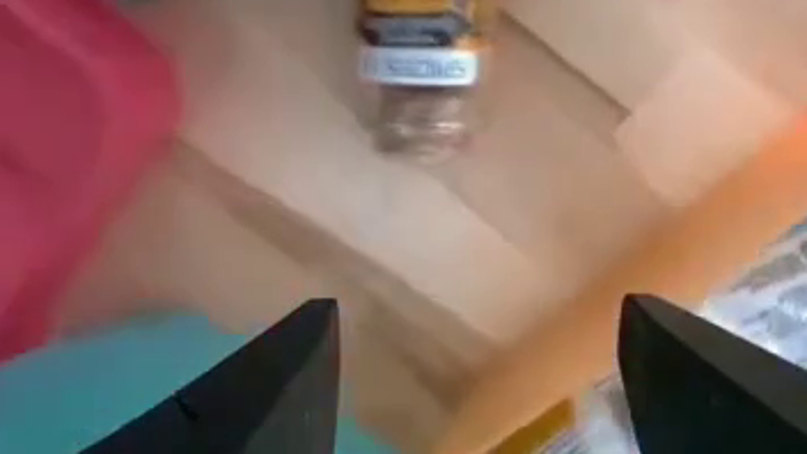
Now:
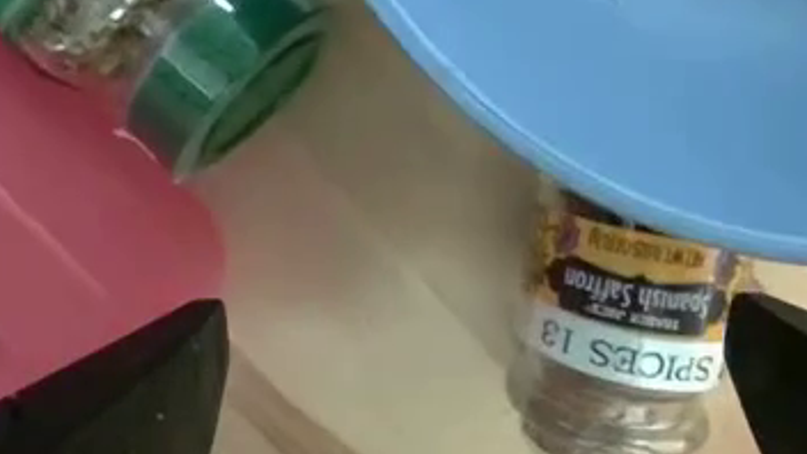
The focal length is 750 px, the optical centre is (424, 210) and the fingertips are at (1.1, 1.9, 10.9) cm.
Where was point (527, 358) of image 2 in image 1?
[363, 89]
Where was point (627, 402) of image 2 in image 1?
[419, 98]
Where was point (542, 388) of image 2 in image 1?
[378, 109]
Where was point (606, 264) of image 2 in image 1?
[384, 8]
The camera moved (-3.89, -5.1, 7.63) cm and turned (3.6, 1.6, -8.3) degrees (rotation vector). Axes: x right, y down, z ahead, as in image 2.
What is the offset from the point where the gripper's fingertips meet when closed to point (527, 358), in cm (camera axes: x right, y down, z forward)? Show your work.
Same point in image 1: (363, 89)
Lens distortion: small
Without the rotation = (363, 89) rotated by (-3.6, -1.6, 8.3) degrees = (357, 128)
Shift in y = 128 − 358 = -230 px
Pixels from centre = 128 − 210 = -82 px
Depth = (focal length × move down − pixels from centre × move ahead) ÷ shift = (750 × (-5.1) − (-82) × 7.63) ÷ (-230) = (-3825 − (-625.66)) ÷ (-230) = -3199.34 ÷ (-230) = 13.9 cm
Right of the camera = (x − centre x) × depth ÷ focal length = (527 − 424) × 13.9 ÷ 750 = 1.9 cm
Down from the camera = (y − centre y) × depth ÷ focal length = (358 − 210) × 13.9 ÷ 750 = 2.7 cm
From the fingertips = (right, down, depth) − fingertips = (1.9, 2.7, 13.9) − (1.1, 1.9, 10.9) = (0.8, 0.8, 3.0) cm
Is that point where the fingertips would close? no
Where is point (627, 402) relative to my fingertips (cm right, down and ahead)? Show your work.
Same point in image 1: (419, 98)
Lens distortion: small
Without the rotation = (419, 98) rotated by (-3.6, -1.6, 8.3) degrees = (411, 145)
Shift in y = 145 − 402 = -257 px
Pixels from centre = 145 − 210 = -65 px
Depth = (focal length × move down − pixels from centre × move ahead) ÷ shift = (750 × (-5.1) − (-65) × 7.63) ÷ (-257) = (-3825 − (-495.95)) ÷ (-257) = -3329.05 ÷ (-257) = 13.0 cm
Right of the camera = (x − centre x) × depth ÷ focal length = (627 − 424) × 13.0 ÷ 750 = 3.5 cm
Down from the camera = (y − centre y) × depth ÷ focal length = (402 − 210) × 13.0 ÷ 750 = 3.3 cm
From the fingertips = (right, down, depth) − fingertips = (3.5, 3.3, 13.0) − (1.1, 1.9, 10.9) = (2.4, 1.4, 2.1) cm
Is that point where the fingertips would close? no
